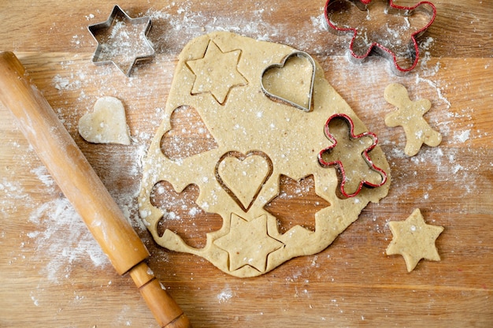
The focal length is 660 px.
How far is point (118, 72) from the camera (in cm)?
76.1
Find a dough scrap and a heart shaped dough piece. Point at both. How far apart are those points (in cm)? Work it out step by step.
Dough scrap: pixel (242, 138), depth ≈ 74.3 cm
Heart shaped dough piece: pixel (244, 176), depth ≈ 73.7 cm
Offset across the image ≈ 4.3 cm
Depth offset = 74.3 - 73.7 = 0.6 cm
Straight-line distance = √(offset across the image² + depth offset²) = √(4.3² + 0.6²) = 4.3 cm
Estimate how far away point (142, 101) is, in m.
0.76
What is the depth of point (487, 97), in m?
0.75
